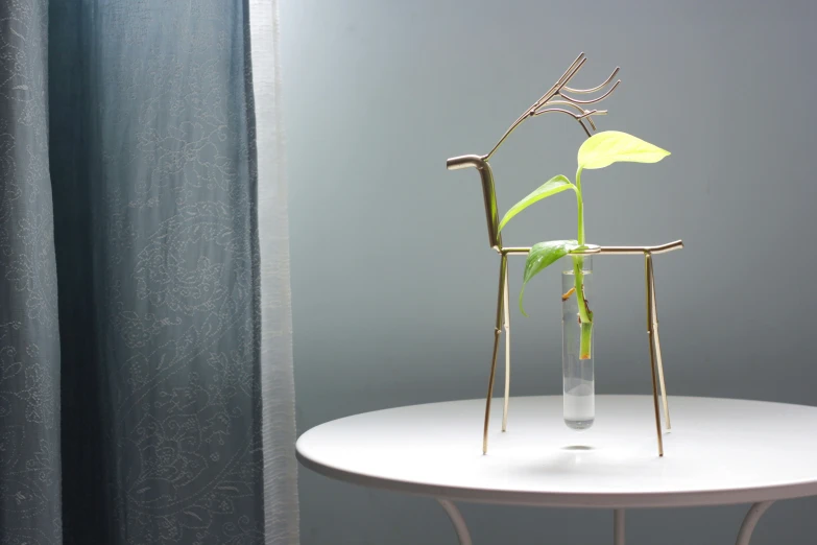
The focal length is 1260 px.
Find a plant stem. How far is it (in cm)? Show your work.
Position in the image: (579, 280)
Opposite edges: (577, 169), (585, 357)
Apparent size = sqrt((585 - 577)^2 + (357 - 169)^2) = 188 px
Physical size: about 11.6 cm
Depth = focal length * physical size / apparent size = 1260 * 11.6 / 188 = 77.7 cm
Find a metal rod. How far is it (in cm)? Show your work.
Position in the image: (652, 348)
Opposite edges: (646, 252), (661, 454)
Apparent size = sqrt((661 - 646)^2 + (454 - 252)^2) = 203 px
Physical size: about 12.6 cm
Depth = focal length * physical size / apparent size = 1260 * 12.6 / 203 = 78.2 cm
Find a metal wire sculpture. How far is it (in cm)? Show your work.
Position in the image: (503, 316)
Opposite edges: (544, 94), (659, 454)
Apparent size = sqrt((659 - 544)^2 + (454 - 94)^2) = 378 px
Physical size: about 24.0 cm
Depth = focal length * physical size / apparent size = 1260 * 24.0 / 378 = 80.0 cm
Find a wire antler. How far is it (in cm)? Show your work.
Position in the image: (565, 101)
Opposite edges: (482, 158), (618, 72)
Apparent size = sqrt((618 - 482)^2 + (158 - 72)^2) = 161 px
Physical size: about 10.3 cm
Depth = focal length * physical size / apparent size = 1260 * 10.3 / 161 = 80.6 cm
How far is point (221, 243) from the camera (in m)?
0.92
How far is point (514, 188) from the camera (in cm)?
106.6
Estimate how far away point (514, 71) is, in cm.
107.0
